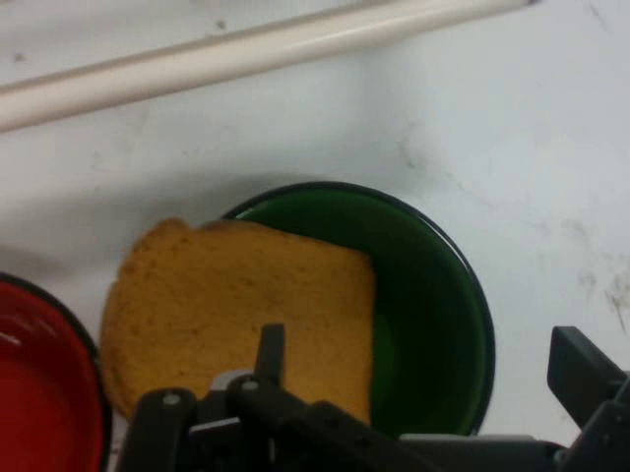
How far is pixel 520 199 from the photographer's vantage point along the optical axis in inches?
13.96

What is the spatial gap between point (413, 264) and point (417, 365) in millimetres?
54

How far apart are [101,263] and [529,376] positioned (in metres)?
0.25

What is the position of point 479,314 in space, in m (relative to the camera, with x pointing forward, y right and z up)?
(0.283, 0.078, -0.037)

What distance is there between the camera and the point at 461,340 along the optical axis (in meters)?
0.29

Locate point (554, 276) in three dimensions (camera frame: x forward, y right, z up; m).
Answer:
(0.346, 0.138, -0.024)

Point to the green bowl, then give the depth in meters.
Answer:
[433,294], 0.302 meters

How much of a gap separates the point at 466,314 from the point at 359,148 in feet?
0.41

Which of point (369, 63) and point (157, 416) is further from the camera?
point (369, 63)

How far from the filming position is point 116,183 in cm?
35.8

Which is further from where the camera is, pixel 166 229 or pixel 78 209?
pixel 78 209

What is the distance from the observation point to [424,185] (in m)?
0.36

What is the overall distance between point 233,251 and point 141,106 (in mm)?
147

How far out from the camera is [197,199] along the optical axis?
1.170 ft

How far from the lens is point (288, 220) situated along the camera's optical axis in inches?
11.45

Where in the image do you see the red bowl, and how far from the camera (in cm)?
(39,392), 32.7 cm

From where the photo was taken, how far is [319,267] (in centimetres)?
28.7

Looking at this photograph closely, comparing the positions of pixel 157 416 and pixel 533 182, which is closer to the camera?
pixel 157 416

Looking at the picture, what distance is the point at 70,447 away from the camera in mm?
321

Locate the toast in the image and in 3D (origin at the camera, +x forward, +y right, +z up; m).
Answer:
(236,315), at (0.268, -0.036, -0.036)
